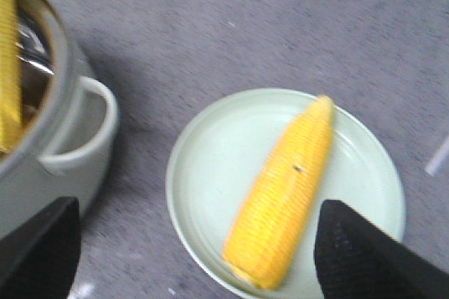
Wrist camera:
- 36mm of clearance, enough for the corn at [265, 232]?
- no
